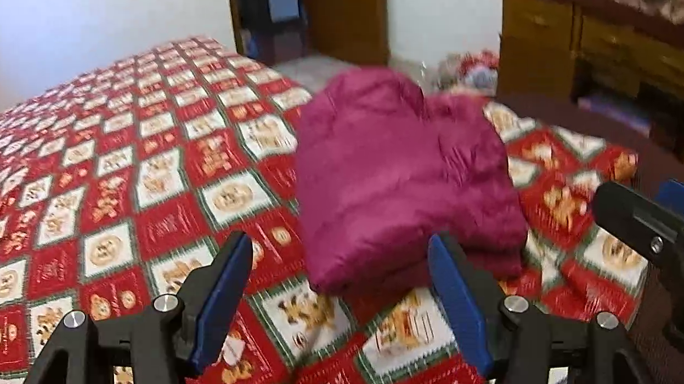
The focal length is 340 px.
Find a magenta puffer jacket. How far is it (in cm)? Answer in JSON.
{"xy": [394, 167], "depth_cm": 24.6}
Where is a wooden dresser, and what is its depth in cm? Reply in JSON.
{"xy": [561, 43], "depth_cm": 84.6}
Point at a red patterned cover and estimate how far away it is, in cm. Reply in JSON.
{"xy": [111, 184], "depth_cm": 42.4}
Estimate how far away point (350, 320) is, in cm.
23.6
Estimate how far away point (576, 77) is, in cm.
86.5
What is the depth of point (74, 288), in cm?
26.1
